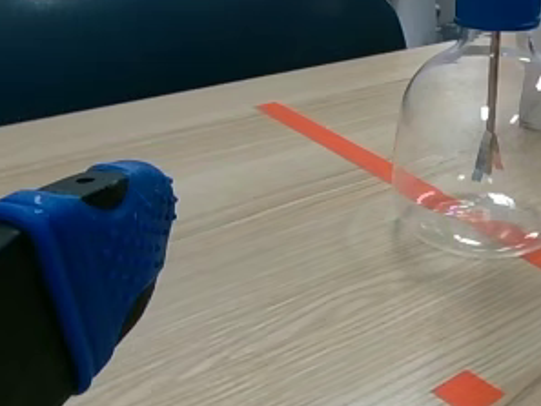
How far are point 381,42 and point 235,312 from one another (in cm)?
46.3

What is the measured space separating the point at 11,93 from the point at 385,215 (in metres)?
0.343

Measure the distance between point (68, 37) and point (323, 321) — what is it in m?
0.400

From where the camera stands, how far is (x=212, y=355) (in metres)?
0.290

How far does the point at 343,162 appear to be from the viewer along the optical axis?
45.5 centimetres

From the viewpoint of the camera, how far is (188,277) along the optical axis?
0.343 meters

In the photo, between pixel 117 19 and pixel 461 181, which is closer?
pixel 461 181

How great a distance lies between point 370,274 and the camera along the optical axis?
0.337m

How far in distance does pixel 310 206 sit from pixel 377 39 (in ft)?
1.185

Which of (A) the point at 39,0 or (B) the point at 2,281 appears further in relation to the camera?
(A) the point at 39,0

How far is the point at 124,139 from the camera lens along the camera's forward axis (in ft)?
1.646

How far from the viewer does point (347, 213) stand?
0.393m

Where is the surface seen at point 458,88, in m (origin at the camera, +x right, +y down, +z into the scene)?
(0.086, -0.053, 0.322)

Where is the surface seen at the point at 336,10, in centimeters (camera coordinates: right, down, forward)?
(6.4, -18.9, 69.9)

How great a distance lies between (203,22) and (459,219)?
38.6 cm

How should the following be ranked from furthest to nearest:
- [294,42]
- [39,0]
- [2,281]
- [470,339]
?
[294,42]
[39,0]
[470,339]
[2,281]

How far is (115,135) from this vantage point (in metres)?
0.509

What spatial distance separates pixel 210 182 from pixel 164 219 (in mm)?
324

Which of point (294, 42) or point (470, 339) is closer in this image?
point (470, 339)

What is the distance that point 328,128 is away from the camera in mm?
509

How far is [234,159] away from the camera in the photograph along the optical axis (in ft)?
1.531

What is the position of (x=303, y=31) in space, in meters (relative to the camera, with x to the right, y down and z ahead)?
(0.032, -0.162, 0.683)

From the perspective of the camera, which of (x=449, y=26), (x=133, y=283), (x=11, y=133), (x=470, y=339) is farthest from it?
(x=449, y=26)
